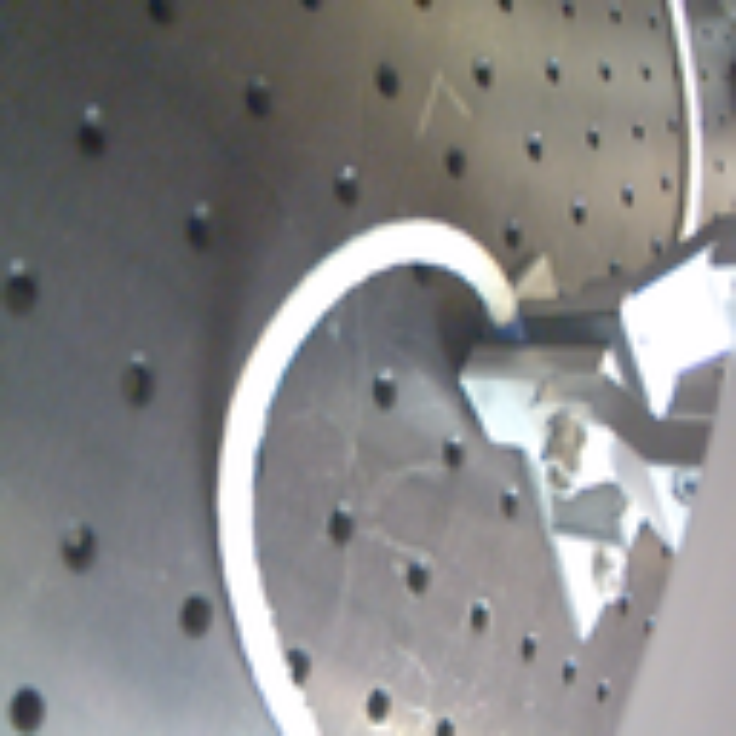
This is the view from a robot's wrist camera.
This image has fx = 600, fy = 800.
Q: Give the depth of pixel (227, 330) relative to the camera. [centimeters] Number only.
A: 11.5
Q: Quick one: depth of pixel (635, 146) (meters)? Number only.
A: 0.210
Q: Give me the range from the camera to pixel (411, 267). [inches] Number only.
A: 5.6
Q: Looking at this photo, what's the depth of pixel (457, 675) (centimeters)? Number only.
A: 14.9
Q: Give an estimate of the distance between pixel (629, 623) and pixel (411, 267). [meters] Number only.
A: 0.138
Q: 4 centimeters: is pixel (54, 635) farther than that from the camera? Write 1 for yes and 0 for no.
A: 1
